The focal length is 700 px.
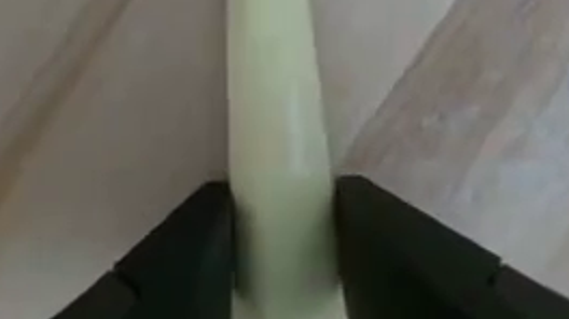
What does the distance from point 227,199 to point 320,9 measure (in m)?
0.028

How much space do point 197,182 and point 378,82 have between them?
2.7 cm

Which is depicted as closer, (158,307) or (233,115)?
(158,307)

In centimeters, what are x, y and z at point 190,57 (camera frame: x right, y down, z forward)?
(-1.2, -1.3, 8.5)

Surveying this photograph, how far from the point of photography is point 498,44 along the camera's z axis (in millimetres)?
94

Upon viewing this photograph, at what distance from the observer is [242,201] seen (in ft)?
0.304

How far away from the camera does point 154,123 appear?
0.087 metres

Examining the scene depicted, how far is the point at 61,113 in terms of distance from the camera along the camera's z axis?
0.083 meters

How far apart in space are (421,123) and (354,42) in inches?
0.59

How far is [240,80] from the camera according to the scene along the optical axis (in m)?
0.088

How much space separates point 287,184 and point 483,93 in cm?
2.9

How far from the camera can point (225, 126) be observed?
89 millimetres

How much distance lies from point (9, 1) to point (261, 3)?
0.030 m

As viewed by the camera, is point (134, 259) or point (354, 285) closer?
point (134, 259)

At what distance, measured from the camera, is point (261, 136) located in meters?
0.090

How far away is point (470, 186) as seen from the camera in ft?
0.332

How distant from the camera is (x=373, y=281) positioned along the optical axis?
8.8 cm

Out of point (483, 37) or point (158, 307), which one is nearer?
point (158, 307)

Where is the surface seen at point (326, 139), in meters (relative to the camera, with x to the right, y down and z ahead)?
(0.005, -0.003, 0.093)

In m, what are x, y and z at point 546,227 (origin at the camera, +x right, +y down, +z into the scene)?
(0.037, 0.009, 0.107)
